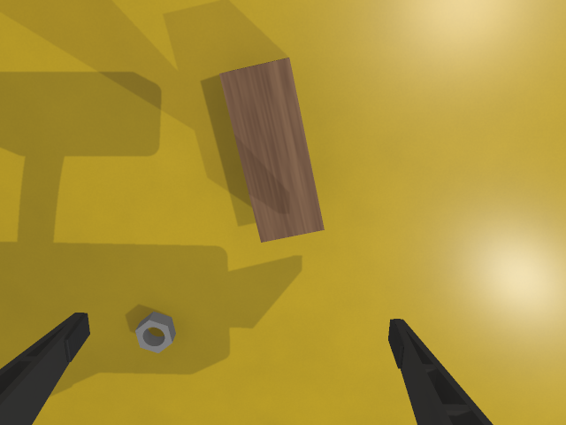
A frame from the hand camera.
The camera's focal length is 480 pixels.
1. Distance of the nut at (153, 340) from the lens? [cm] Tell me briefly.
Close to 23.8 centimetres.
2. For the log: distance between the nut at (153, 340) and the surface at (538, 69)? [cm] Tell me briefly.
Close to 21.2 centimetres.
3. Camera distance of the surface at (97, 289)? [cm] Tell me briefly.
Its depth is about 23.4 centimetres.
